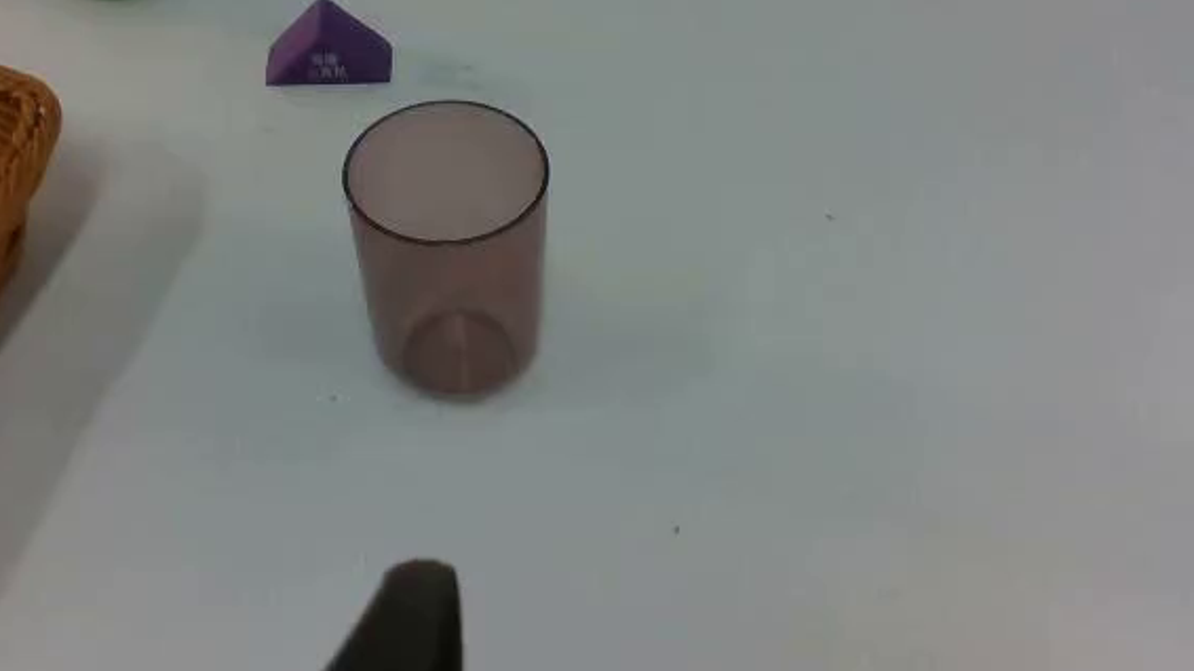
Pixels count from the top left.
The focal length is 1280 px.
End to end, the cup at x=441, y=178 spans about 0.11 meters.
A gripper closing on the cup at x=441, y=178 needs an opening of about 0.06 meters.
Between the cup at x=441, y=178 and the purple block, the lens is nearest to the cup.
